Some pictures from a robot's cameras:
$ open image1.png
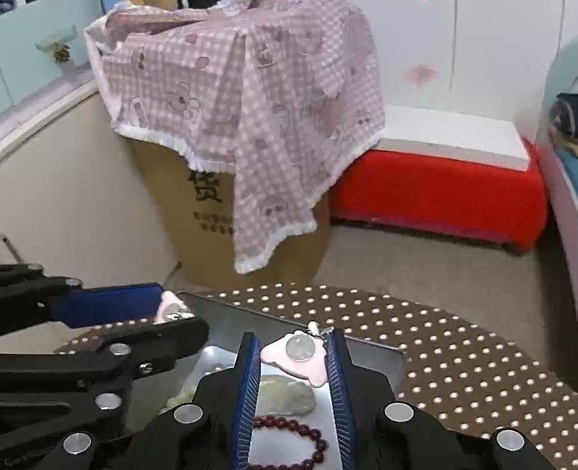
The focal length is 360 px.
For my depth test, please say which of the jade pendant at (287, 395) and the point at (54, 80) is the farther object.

the point at (54, 80)

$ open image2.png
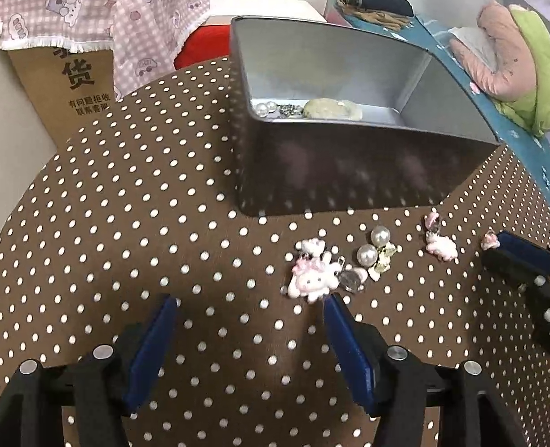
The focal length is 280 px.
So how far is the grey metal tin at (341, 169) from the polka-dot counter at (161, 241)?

0.096 m

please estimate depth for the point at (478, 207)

0.186 m

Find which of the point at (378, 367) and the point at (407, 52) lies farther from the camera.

the point at (407, 52)

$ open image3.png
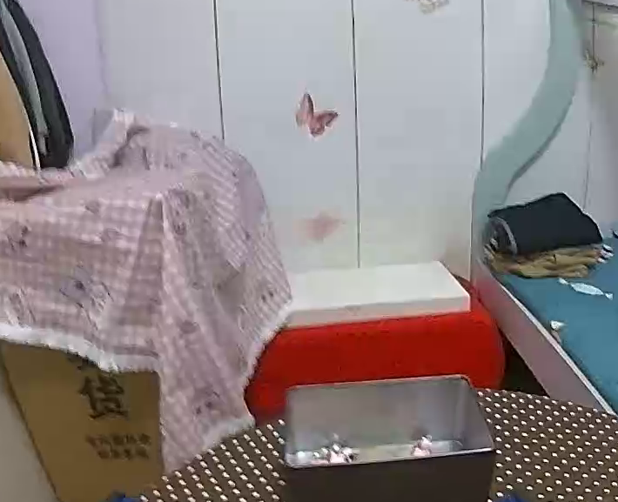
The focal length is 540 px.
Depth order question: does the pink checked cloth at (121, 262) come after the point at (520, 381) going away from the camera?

no

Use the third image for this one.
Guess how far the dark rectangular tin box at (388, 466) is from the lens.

0.327 m

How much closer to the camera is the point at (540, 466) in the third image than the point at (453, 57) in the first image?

0.760 m

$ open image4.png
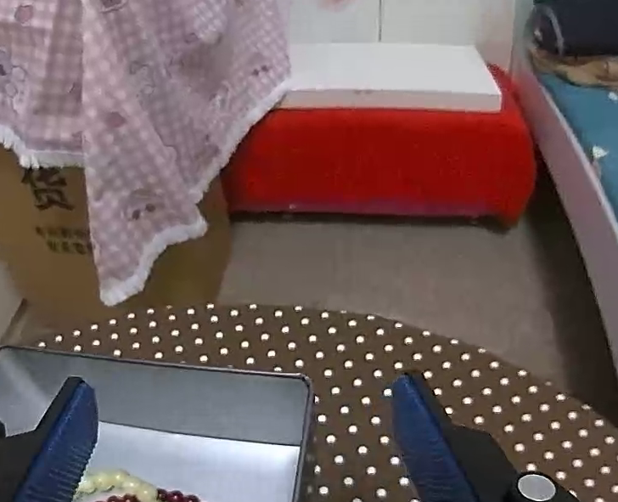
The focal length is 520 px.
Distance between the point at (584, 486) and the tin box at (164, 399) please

0.209 m

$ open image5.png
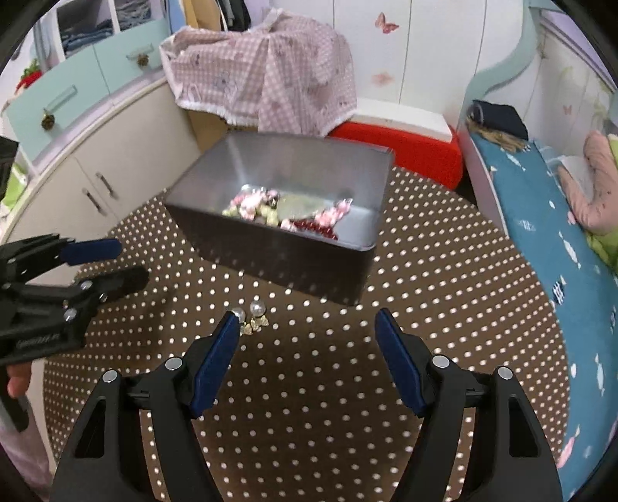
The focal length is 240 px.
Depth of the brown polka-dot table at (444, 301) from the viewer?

0.161 m

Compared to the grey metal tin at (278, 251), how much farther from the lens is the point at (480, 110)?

0.628 m

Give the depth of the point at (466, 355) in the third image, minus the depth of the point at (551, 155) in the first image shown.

0.468 m

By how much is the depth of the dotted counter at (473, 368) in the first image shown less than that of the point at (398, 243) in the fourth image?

1.145 m

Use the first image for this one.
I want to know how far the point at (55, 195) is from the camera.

0.755 m

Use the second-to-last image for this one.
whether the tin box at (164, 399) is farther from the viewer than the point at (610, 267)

no

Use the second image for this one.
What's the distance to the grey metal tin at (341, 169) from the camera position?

0.125 m

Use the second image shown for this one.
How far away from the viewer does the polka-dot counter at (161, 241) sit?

0.135 m

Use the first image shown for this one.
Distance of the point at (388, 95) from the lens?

1.348 m

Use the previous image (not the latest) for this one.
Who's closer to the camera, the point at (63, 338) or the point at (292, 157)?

the point at (63, 338)

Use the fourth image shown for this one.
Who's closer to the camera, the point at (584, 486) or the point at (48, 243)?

the point at (584, 486)

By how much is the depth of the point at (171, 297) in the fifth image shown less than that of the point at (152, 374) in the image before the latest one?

0.027 m

